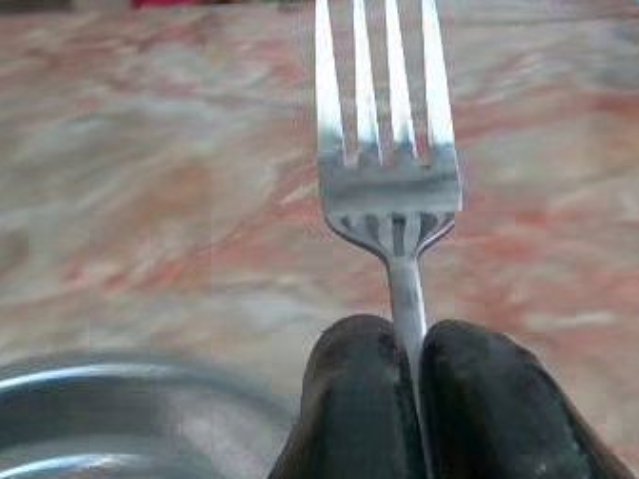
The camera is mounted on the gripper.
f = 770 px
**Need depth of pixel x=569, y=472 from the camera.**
6.3 centimetres

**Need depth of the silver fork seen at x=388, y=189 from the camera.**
13.1 centimetres

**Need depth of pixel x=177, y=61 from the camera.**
68.2 centimetres

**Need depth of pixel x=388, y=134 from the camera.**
14.8 centimetres

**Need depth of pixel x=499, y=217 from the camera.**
38.3 centimetres

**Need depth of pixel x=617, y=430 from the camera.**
24.5 centimetres

